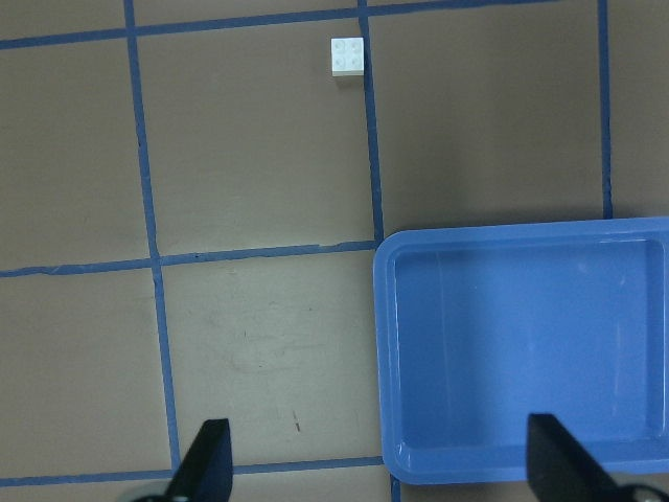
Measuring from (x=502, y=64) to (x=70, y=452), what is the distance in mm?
629

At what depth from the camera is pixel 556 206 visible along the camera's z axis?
50.8 centimetres

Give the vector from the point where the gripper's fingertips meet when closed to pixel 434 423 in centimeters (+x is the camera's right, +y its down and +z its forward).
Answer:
(9.3, 12.8, 36.8)

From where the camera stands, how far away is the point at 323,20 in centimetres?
49.9

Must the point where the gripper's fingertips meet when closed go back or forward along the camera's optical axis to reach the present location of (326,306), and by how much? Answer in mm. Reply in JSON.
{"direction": "forward", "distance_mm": 362}

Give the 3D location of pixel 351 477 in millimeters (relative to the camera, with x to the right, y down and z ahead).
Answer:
(16, 249, 537)

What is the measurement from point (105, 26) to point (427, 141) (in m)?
0.356

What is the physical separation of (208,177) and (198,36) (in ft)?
0.477

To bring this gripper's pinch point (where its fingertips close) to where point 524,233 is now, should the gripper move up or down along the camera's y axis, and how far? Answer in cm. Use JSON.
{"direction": "up", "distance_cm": 7.7}

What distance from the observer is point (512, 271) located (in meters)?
0.513

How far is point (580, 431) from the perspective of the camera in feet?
1.722

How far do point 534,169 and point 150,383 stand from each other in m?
0.472

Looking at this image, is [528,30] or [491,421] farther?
[491,421]

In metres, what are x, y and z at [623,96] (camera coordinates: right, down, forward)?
(0.295, -0.161, 0.498)

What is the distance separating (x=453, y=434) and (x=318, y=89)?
397 millimetres

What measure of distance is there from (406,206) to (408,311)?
0.111 m

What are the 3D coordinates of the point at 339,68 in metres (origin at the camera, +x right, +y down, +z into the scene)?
(0.002, -0.183, 0.480)

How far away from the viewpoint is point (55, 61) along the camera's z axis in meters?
0.507

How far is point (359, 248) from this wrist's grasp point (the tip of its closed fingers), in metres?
0.361

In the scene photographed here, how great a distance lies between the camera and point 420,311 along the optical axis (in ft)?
1.700

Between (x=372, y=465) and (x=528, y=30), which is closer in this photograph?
(x=528, y=30)

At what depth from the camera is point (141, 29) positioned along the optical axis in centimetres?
50.3

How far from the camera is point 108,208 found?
51.8 cm

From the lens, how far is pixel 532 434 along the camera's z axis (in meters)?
0.141
